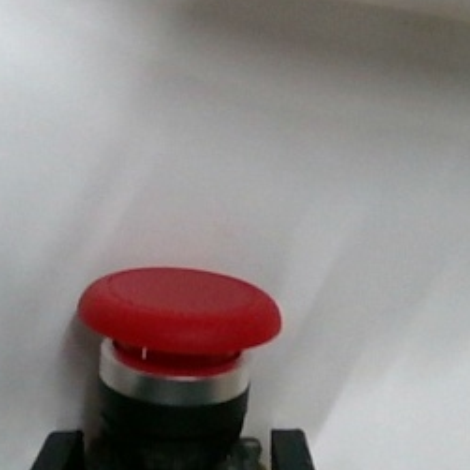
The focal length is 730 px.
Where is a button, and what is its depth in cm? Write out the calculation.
Location: (178, 308)
Edge pixels: (79, 314), (279, 328)
Span in pixels = √((279 - 79)² + (328 - 314)²) = 200 px
Real span ≈ 3.8 cm
Depth = focal length × real span / span in pixels = 730 × 3.8 / 200 = 13.9 cm
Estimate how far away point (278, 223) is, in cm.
15.4
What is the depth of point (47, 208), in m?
0.144
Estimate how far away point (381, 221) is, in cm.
16.0
